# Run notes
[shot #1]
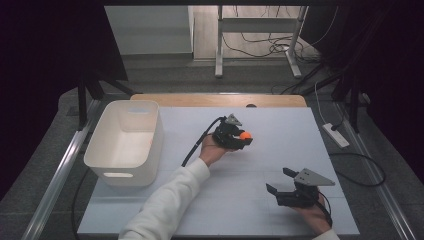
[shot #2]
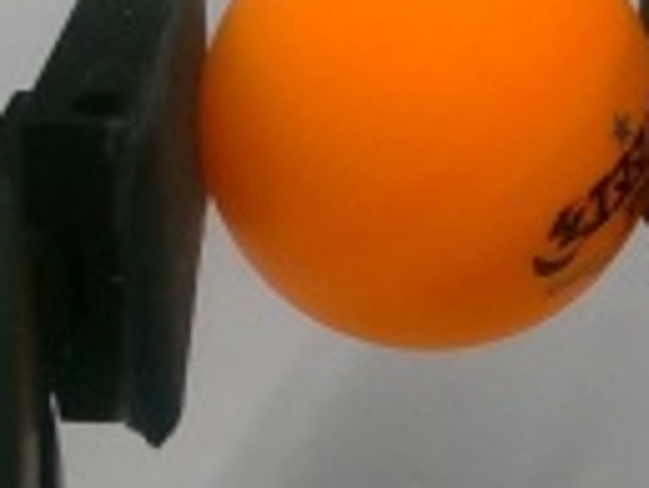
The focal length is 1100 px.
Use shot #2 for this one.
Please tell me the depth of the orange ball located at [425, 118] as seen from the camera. 3.0 inches.
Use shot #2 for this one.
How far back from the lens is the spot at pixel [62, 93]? 3.2 inches.
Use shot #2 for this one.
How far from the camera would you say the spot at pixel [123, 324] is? 3.3 inches.
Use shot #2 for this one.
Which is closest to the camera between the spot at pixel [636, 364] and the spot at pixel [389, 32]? The spot at pixel [389, 32].
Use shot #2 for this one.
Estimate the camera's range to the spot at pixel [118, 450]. 6.5 inches.
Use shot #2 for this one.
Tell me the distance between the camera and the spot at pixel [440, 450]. 6.8 inches.
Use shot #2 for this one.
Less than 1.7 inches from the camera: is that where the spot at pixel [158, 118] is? No.
